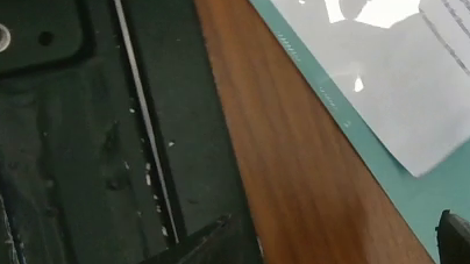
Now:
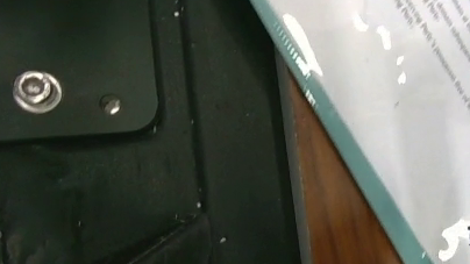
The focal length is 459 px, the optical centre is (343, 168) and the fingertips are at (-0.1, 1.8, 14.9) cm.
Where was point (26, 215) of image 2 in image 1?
[5, 129]
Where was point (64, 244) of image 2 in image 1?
[36, 150]
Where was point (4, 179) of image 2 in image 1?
out of view
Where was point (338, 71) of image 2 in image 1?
out of view
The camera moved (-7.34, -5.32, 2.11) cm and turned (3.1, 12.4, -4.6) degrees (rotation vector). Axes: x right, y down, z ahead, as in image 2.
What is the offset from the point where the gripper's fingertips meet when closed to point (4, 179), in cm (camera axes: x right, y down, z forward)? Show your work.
Match in image 1: out of view, so can't triangulate
Depth by eye ≈ 13.5 cm
Right of the camera = (x − centre x) × depth ÷ focal length = (4 − 343) × 13.5 ÷ 459 = -10.0 cm
Down from the camera = (y − centre y) × depth ÷ focal length = (179 − 168) × 13.5 ÷ 459 = 0.3 cm
Offset = (right, down, depth) − fingertips = (-10.0, 0.3, 13.5) − (-0.1, 1.8, 14.9) = (-9.9, -1.5, -1.4) cm
Is that point where the fingertips would close? no
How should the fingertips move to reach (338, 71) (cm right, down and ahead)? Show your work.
Match in image 1: out of view, so can't triangulate
Depth by eye ≈ 18.1 cm
Right of the camera = (x − centre x) × depth ÷ focal length = (338 − 343) × 18.1 ÷ 459 = -0.2 cm
Down from the camera = (y − centre y) × depth ÷ focal length = (71 − 168) × 18.1 ÷ 459 = -3.8 cm
Offset = (right, down, depth) − fingertips = (-0.2, -3.8, 18.1) − (-0.1, 1.8, 14.9) = (-0.1, -5.6, 3.2) cm
Is that point where the fingertips would close? no
